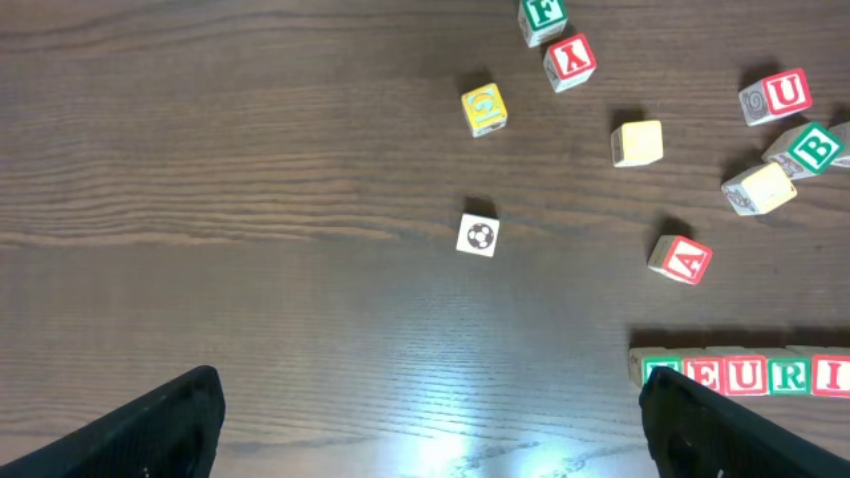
The soccer-ball cube at (480, 235) lies to the gripper's right.
Only counting the approach direction, the soccer-ball cube at (480, 235) is forward of the fingertip plane by 0.246 m.
